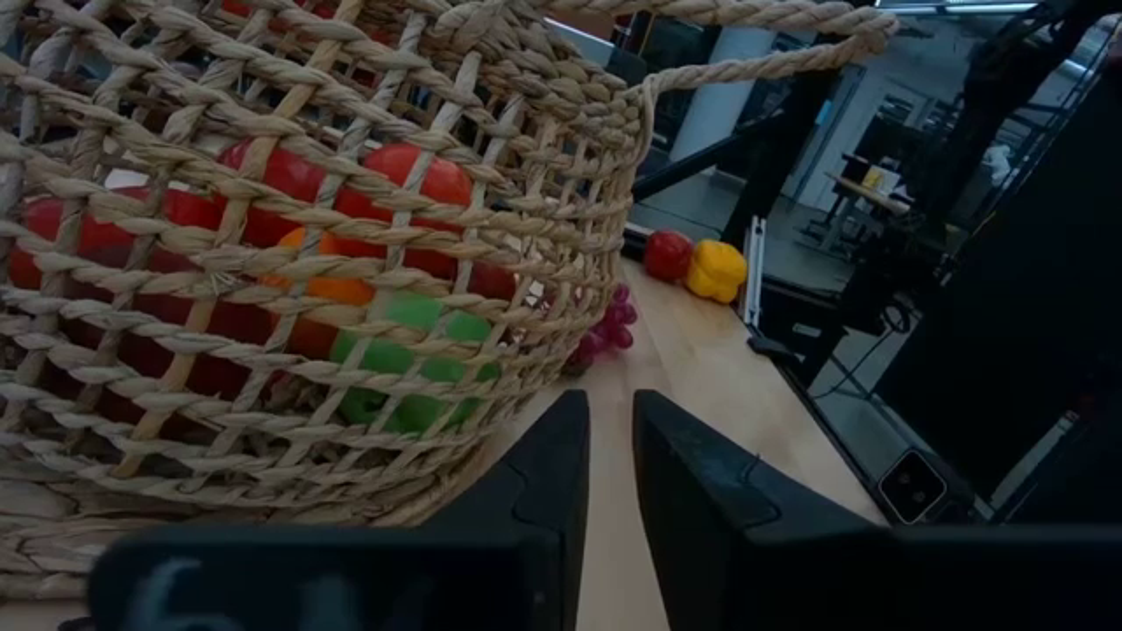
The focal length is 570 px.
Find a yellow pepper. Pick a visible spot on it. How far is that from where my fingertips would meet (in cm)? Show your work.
Where the fingertips would meet: pixel (618, 420), depth ~ 11.0 cm
Yellow pepper: pixel (719, 265), depth ~ 70.9 cm
Ahead = object depth - fingertip depth = 70.9 - 11.0 = 59.9 cm
Right of the fingertips ~ 18.2 cm
Down from the fingertips ~ -8.9 cm
Distance = sqrt(ahead**2 + right**2 + down**2) = sqrt(59.9**2 + 18.2**2 + (-8.9)**2) = 63.2 cm
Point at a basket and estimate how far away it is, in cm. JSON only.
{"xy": [177, 421], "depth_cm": 20.2}
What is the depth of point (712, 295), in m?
0.725
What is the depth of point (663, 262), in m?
0.716
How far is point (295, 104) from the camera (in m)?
0.178
